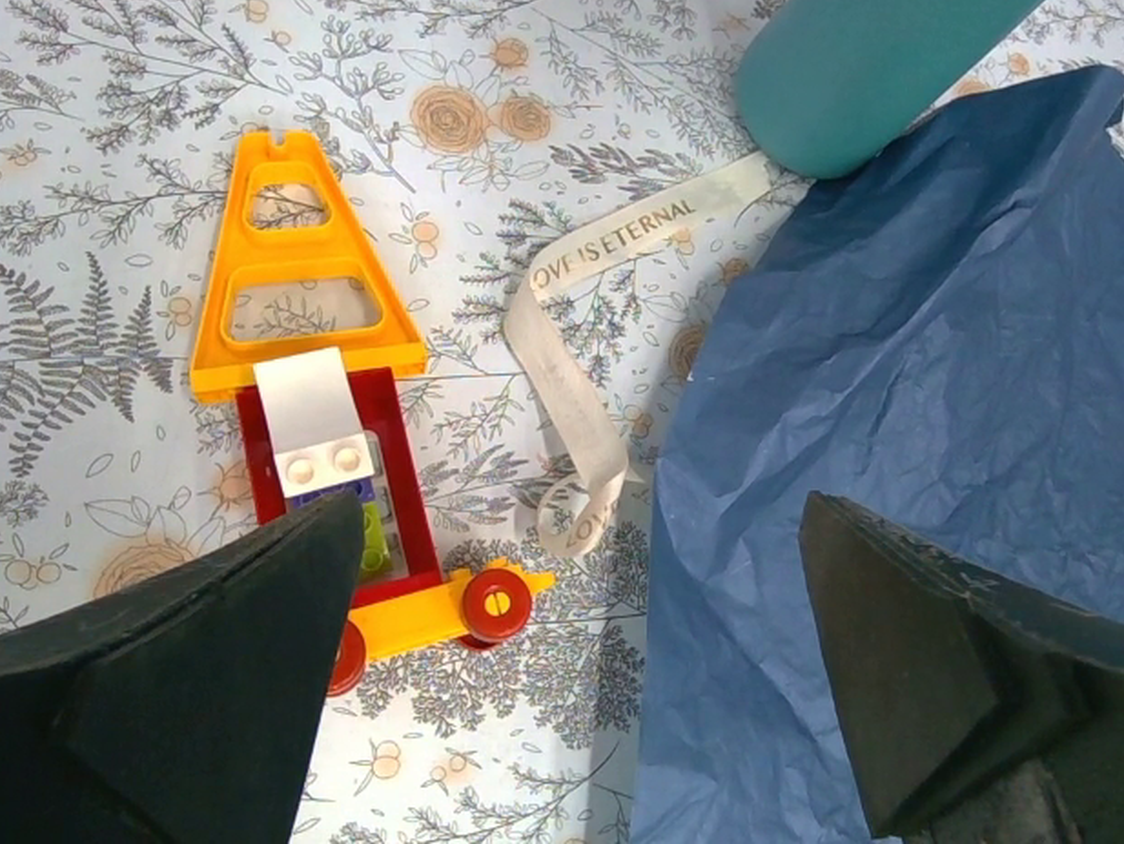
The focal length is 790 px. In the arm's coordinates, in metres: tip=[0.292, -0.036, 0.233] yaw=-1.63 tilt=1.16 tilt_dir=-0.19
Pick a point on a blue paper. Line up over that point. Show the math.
Blue paper: at (1021, 347)
Where the gripper would land: (459, 573)
Error right in the image ≈ 0.330 m
Error up in the image ≈ 0.141 m
Image right, in the arm's axes = (cos(yaw), sin(yaw)) = (cos(-1.63), sin(-1.63)) = (-0.059, -0.998)
Image up, in the arm's axes = (-sin(yaw), cos(yaw)) = (0.998, -0.059)
Move = error right × image right + error up × image up = 0.330 × (-0.059, -0.998) + 0.141 × (0.998, -0.059) = (0.121, -0.338) m
New position = tip + move = (0.292, -0.036) + (0.121, -0.338) = (0.413, -0.374) m
Distance to move = √(0.121² + (-0.338)²) = 0.359 m
Lined up already (within 0.02 m)? 0.359 ≥ 0.02, so no
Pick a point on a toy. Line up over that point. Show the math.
Toy: at (306, 383)
Where the gripper would land: (459, 573)
Error right in the image ≈ -0.062 m
Error up in the image ≈ 0.068 m
Image right, in the arm's axes = (cos(yaw), sin(yaw)) = (cos(-1.63), sin(-1.63)) = (-0.059, -0.998)
Image up, in the arm's axes = (-sin(yaw), cos(yaw)) = (0.998, -0.059)
Move = error right × image right + error up × image up = -0.062 × (-0.059, -0.998) + 0.068 × (0.998, -0.059) = (0.072, 0.058) m
New position = tip + move = (0.292, -0.036) + (0.072, 0.058) = (0.364, 0.022) m
Distance to move = √(0.072² + 0.058²) = 0.092 m
Lined up already (within 0.02 m)? 0.092 ≥ 0.02, so no
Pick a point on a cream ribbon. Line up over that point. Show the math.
Cream ribbon: at (720, 192)
Where the gripper would land: (459, 573)
Error right in the image ≈ 0.142 m
Error up in the image ≈ 0.217 m
Image right, in the arm's axes = (cos(yaw), sin(yaw)) = (cos(-1.63), sin(-1.63)) = (-0.059, -0.998)
Image up, in the arm's axes = (-sin(yaw), cos(yaw)) = (0.998, -0.059)
Move = error right × image right + error up × image up = 0.142 × (-0.059, -0.998) + 0.217 × (0.998, -0.059) = (0.208, -0.155) m
New position = tip + move = (0.292, -0.036) + (0.208, -0.155) = (0.500, -0.191) m
Distance to move = √(0.208² + (-0.155)²) = 0.259 m
Lined up already (within 0.02 m)? 0.259 ≥ 0.02, so no
